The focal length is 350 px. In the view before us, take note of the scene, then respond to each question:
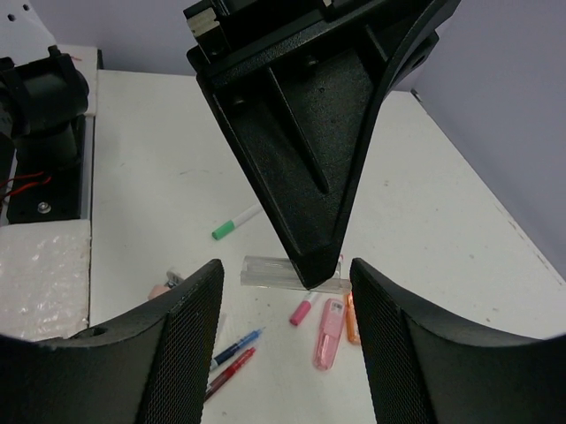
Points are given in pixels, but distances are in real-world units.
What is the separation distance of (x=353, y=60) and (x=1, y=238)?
41.9 cm

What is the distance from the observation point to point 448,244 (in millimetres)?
558

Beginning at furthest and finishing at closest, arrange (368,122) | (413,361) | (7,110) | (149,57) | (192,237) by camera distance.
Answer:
(149,57)
(192,237)
(7,110)
(368,122)
(413,361)

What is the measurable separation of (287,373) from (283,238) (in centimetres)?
28.5

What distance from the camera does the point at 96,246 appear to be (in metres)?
0.40

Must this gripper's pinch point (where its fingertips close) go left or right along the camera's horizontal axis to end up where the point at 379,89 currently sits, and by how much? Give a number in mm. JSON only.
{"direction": "right", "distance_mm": 33}

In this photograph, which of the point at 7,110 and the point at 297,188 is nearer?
the point at 297,188

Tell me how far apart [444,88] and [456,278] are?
0.52 metres

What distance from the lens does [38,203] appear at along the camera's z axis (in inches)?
15.71

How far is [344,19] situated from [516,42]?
0.73m

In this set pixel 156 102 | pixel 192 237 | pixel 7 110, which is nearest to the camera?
pixel 7 110

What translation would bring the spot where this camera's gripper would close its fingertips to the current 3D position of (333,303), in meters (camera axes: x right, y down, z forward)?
(0.054, 0.086, 0.268)

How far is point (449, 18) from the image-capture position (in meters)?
0.79

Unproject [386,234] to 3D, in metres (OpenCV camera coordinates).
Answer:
(0.147, 0.026, 0.533)

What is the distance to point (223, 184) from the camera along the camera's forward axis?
1.672 ft

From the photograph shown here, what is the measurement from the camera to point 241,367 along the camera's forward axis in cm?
35.6

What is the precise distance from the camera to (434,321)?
84 millimetres

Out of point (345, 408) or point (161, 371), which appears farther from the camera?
point (345, 408)

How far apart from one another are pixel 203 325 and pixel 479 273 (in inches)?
21.01

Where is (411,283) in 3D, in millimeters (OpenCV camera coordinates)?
(170, 92, 486)

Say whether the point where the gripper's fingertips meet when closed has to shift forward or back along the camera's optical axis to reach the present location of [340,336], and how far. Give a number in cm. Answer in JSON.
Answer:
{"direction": "forward", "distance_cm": 25.7}

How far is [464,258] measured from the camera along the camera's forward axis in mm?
546

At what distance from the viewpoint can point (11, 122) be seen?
0.35 m

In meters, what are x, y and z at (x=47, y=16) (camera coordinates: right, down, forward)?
(-0.397, -0.329, 0.563)

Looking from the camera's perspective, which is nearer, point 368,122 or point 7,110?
point 368,122

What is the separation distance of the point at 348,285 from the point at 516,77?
72.3 centimetres

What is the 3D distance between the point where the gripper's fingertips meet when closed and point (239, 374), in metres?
0.25
